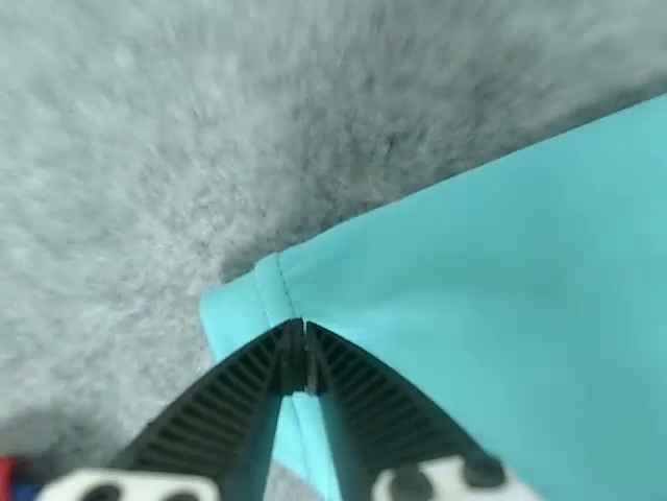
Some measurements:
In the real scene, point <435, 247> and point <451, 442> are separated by 0.07 metres, point to point.
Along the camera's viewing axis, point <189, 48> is 0.15 metres out.
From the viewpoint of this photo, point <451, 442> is 0.08 metres away.
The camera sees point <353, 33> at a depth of 0.14 metres.
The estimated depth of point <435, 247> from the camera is 0.14 metres.
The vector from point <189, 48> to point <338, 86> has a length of 0.05 metres.
